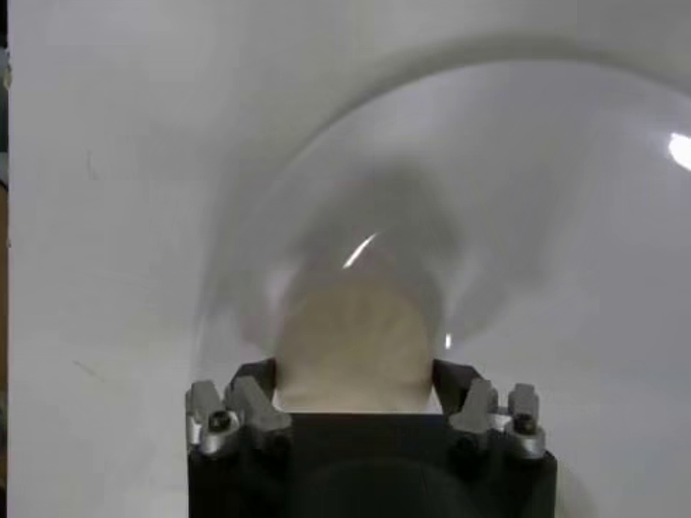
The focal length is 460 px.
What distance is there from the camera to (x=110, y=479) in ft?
0.843

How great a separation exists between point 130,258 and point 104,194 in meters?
0.037

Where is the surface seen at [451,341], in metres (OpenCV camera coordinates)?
(0.055, 0.043, 0.243)

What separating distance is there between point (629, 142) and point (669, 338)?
0.103 meters

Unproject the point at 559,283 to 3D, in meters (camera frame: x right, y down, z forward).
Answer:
(0.110, 0.013, 0.240)

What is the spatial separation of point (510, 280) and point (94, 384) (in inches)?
9.22

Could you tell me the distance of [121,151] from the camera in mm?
246

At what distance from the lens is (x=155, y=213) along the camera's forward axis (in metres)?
0.247

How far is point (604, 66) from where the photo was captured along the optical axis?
23.3 cm

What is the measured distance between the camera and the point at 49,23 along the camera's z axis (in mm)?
244

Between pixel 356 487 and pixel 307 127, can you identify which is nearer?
pixel 356 487

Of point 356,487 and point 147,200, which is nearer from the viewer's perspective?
point 356,487

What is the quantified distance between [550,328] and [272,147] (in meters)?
0.174

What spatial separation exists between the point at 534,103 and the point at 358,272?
0.119 metres

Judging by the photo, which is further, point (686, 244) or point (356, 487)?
point (686, 244)

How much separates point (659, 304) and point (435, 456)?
16.7 cm

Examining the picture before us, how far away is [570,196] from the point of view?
9.25 inches

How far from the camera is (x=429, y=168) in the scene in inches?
9.10

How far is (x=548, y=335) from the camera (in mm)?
242

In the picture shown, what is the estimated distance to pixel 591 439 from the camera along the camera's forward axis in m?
0.245

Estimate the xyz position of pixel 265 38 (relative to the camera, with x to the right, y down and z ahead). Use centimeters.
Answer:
(-4.2, -11.5, 23.9)
